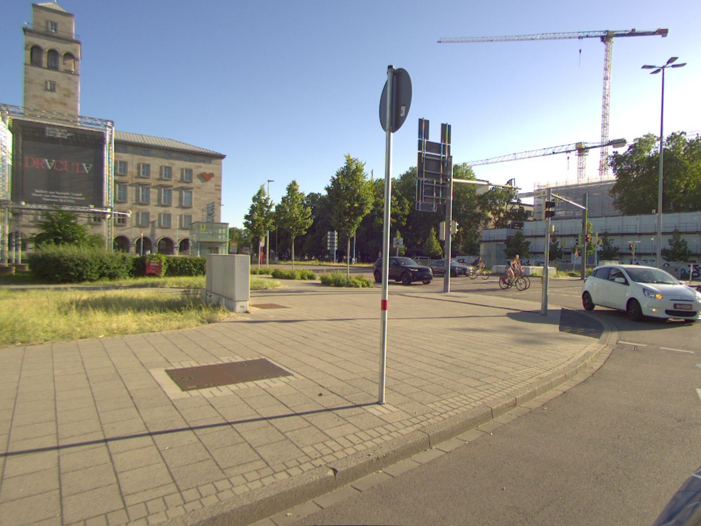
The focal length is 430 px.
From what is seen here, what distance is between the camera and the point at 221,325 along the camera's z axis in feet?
26.3

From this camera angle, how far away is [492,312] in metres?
12.2

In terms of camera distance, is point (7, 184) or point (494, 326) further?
point (7, 184)

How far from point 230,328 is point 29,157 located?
74.5 feet

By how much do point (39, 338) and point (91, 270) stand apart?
1608cm

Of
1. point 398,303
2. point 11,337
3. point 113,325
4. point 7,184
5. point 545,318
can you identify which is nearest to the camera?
point 11,337

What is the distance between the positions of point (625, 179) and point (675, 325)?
2918 inches

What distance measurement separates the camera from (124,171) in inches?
2957

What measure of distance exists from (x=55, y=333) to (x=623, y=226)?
2904 inches

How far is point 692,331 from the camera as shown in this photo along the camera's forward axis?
965 centimetres

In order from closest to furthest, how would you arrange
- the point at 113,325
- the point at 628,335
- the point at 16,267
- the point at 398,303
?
1. the point at 113,325
2. the point at 628,335
3. the point at 398,303
4. the point at 16,267

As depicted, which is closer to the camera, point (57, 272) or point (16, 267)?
point (57, 272)

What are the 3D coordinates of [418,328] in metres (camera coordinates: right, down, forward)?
(1.36, 1.26, 8.66)

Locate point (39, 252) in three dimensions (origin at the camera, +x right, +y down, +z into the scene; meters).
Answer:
(-15.04, -0.51, 21.25)

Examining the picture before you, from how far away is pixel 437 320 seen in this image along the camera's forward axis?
33.3 feet

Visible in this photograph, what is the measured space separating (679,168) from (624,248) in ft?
51.0

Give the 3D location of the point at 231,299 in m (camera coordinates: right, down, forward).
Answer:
(-2.98, 0.87, 10.94)

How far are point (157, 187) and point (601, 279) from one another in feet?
256

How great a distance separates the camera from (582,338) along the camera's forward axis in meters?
8.52

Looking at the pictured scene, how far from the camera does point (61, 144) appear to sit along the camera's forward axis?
24253 millimetres

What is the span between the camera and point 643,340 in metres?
8.54

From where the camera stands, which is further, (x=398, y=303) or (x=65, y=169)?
(x=65, y=169)

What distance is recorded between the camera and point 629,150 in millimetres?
73354
